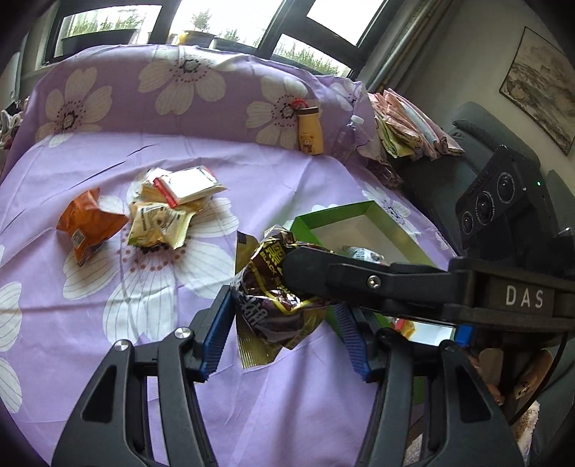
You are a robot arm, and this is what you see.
1. Estimate the distance that separates the spot at pixel x=212, y=267 and the spot at pixel x=294, y=190. I need it in cm.
Close to 21.8 centimeters.
2. Camera distance of the spot at pixel x=294, y=190 in cm?
About 39.7 centimeters from the camera.
3. Where along the depth axis is the spot at pixel x=212, y=267, counting from the camera in cm?
Close to 24.3 centimeters.
4. Which is farther out, the spot at pixel x=139, y=222 or the spot at pixel x=236, y=407?
I think the spot at pixel x=139, y=222.
5. which one closer to camera, the spot at pixel x=102, y=187 or the spot at pixel x=418, y=79?
The closer one is the spot at pixel x=102, y=187.
